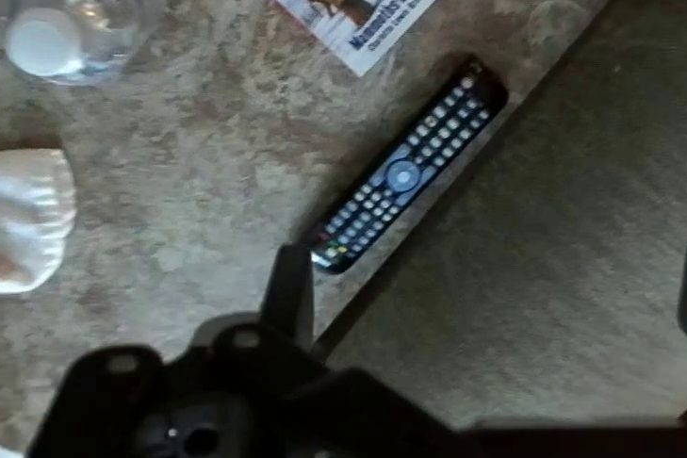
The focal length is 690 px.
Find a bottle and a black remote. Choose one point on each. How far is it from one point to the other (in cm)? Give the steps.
Bottle: pixel (85, 0), depth ~ 33.7 cm
Black remote: pixel (466, 106), depth ~ 52.3 cm
Gap across the image ~ 21.3 cm
Depth gap = 52.3 - 33.7 = 18.6 cm
Straight-line distance = sqrt(gap across the image**2 + depth gap**2) = sqrt(21.3**2 + 18.6**2) = 28.3 cm
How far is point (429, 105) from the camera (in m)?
0.525
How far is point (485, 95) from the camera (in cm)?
52.3
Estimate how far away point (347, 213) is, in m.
0.552
